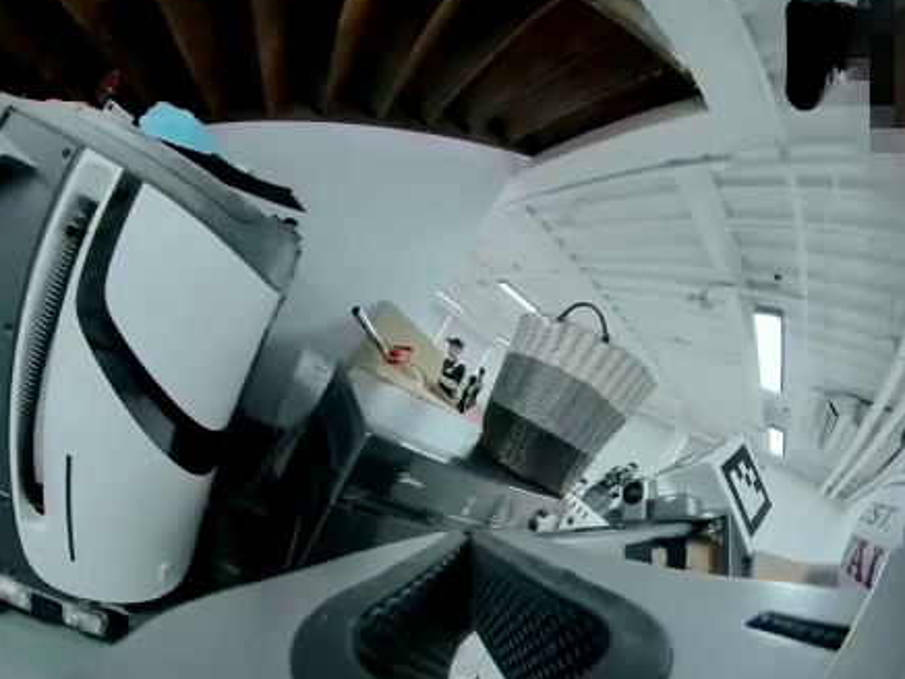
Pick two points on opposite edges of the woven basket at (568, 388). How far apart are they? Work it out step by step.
Physical size ≈ 35.4 cm
Opposite edges: (509, 352), (609, 436)
Apparent size = √((609 - 509)² + (436 - 352)²) = 131 px
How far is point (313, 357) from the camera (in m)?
1.338
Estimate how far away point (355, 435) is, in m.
0.492
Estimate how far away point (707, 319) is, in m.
2.429
